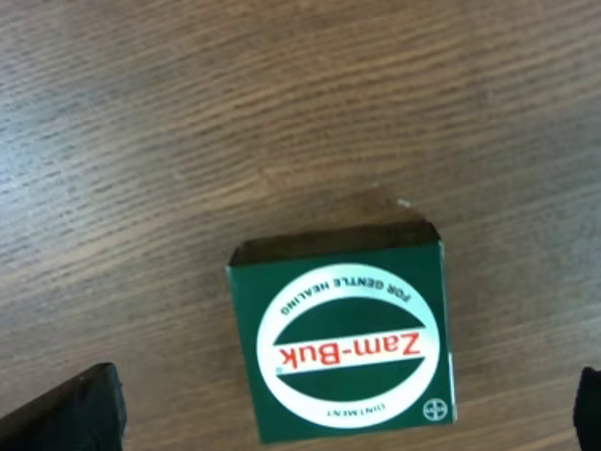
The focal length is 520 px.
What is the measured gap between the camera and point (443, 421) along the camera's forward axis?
6.53 inches

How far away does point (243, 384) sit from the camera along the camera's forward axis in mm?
195

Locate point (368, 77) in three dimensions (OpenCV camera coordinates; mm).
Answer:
(22, -47, 160)

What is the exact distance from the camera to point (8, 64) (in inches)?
6.67

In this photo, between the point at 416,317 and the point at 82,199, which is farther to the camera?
the point at 82,199

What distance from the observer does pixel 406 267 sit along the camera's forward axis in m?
0.15

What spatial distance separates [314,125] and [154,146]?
0.171 ft

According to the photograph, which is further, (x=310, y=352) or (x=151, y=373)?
(x=151, y=373)

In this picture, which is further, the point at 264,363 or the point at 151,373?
the point at 151,373

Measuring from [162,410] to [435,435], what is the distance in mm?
102

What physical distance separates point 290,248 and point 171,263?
0.140 feet

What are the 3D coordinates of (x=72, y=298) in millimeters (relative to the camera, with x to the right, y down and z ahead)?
(-78, 25, 190)

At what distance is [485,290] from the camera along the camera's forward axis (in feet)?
0.58

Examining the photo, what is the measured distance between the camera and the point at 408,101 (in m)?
0.16

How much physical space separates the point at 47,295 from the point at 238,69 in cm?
10.3

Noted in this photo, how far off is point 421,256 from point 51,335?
133mm

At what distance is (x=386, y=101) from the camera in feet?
0.53

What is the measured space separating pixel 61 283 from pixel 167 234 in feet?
0.14

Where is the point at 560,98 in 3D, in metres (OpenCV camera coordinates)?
(0.084, -0.041, 0.157)

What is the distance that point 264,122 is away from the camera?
0.17 m

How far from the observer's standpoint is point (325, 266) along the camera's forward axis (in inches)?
6.03
